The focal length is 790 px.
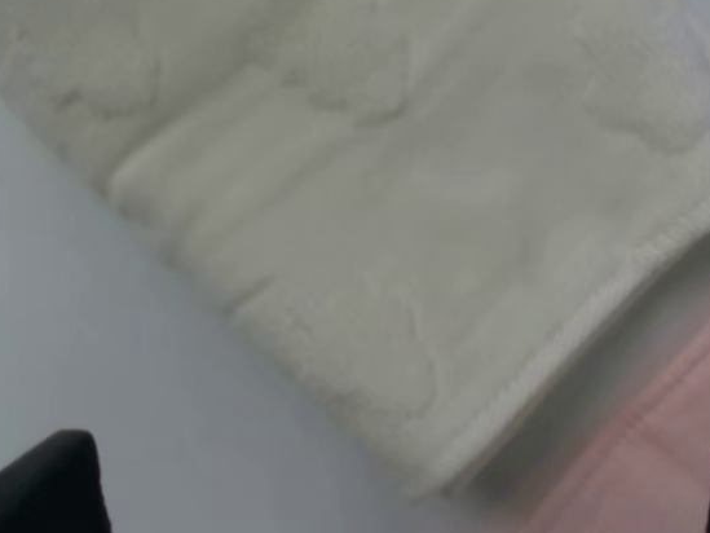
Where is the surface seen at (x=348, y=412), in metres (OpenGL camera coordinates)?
(-0.002, -0.036, -0.197)

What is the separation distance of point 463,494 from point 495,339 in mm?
41

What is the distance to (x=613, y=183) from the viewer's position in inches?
7.28

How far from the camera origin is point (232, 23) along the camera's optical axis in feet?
0.60

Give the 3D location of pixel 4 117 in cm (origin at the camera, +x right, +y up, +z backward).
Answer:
(-8.3, 3.6, -19.2)

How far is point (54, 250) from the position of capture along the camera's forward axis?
0.19 meters

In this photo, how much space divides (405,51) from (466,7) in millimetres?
17

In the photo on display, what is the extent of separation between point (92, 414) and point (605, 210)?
0.440 feet

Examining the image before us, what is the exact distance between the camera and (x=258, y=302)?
0.19m

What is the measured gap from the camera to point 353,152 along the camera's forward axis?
187 mm

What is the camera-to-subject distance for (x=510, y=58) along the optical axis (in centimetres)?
18.2

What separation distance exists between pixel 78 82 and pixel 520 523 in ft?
0.50

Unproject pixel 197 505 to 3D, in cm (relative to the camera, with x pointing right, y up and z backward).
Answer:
(-3.9, -5.9, -19.9)

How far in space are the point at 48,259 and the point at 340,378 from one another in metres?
0.08

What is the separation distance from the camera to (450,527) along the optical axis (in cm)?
20.1

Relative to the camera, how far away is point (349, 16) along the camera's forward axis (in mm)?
183

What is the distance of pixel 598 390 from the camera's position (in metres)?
0.19
